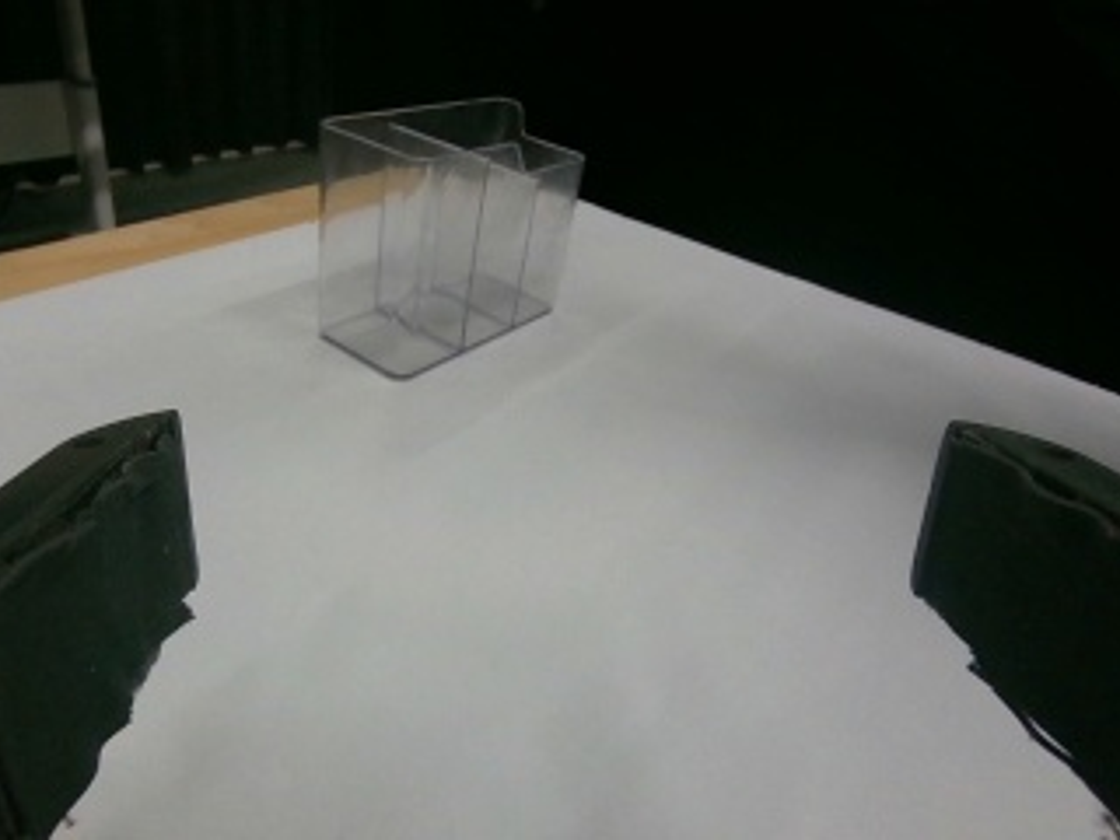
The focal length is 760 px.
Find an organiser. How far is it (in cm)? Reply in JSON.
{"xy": [449, 190], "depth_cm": 31.2}
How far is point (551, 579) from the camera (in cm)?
26.0
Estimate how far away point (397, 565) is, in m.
0.255
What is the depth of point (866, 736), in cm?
22.3
